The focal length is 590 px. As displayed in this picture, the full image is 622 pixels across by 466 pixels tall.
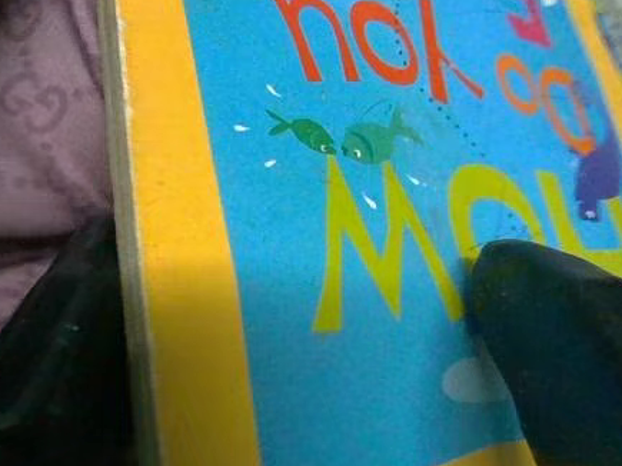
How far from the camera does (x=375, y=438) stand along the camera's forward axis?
86mm

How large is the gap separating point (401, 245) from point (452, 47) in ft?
0.179

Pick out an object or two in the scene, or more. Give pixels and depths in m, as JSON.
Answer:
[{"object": "cover", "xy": [392, 205], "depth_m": 0.102}]

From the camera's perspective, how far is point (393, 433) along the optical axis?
0.088m

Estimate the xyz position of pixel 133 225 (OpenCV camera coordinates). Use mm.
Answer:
(-22, -1, 72)

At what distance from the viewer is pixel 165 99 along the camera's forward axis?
3.17 inches

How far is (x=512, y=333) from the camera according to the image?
9.1 cm

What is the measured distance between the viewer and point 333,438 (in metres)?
0.082

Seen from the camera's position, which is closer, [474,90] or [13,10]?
[13,10]

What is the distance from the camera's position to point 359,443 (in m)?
0.084

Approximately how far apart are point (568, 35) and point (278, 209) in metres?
0.123

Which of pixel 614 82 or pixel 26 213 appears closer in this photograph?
pixel 26 213

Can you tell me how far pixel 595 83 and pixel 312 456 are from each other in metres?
0.138

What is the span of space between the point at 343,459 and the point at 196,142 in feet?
0.160

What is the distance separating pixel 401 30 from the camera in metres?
0.119

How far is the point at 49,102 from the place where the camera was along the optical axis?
0.090m

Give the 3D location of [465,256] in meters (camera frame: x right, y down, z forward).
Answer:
(0.028, 0.004, 0.109)

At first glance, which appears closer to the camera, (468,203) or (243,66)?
(243,66)
